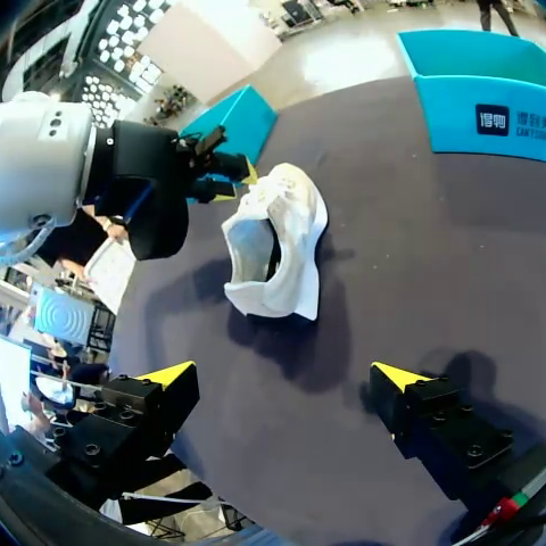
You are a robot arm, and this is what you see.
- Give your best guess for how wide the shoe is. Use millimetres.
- Approximately 126 mm.
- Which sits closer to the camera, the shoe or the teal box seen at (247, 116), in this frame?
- The shoe.
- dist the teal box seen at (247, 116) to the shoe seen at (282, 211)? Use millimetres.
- Approximately 411 mm.
